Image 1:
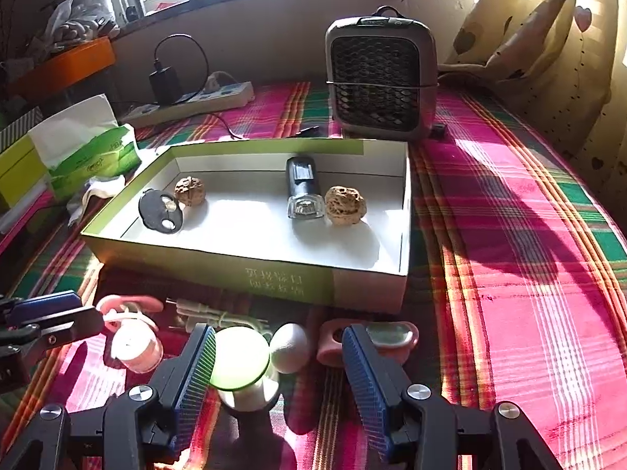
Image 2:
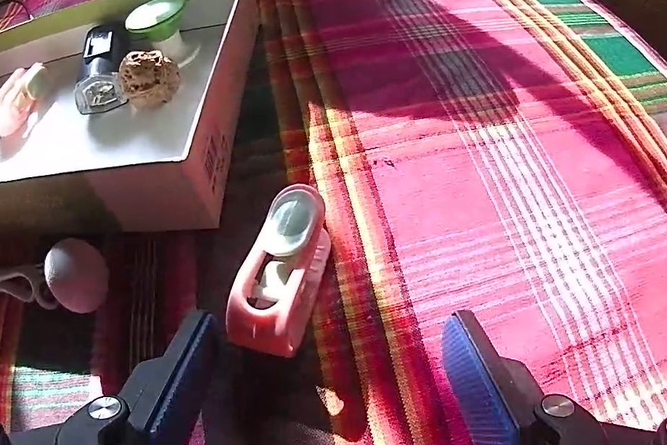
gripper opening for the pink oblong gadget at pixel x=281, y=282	2.2 cm.
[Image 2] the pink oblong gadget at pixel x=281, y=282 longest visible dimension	5.0 cm.
